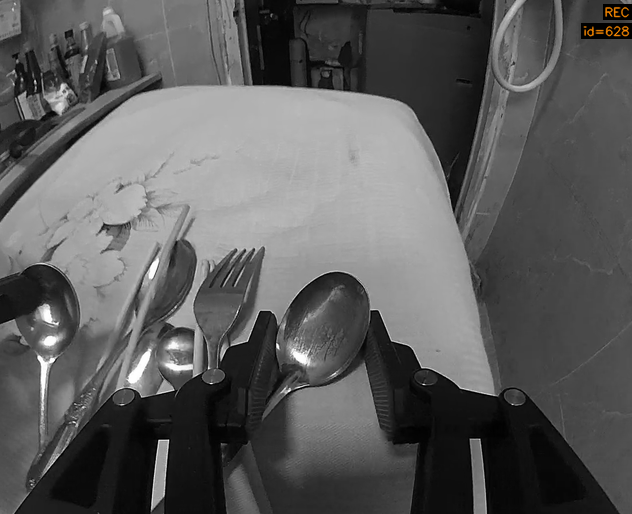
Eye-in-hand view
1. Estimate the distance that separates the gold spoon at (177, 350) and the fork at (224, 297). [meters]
0.035
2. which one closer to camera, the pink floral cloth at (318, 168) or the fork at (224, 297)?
fork
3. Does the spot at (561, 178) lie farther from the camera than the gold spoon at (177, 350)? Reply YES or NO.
YES.
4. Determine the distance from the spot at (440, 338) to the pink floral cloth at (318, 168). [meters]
0.158
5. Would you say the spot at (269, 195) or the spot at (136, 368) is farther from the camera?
spot at (269, 195)
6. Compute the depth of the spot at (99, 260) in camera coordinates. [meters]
0.176
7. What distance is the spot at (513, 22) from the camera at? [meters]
0.464
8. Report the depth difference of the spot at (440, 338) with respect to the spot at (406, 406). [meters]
0.057
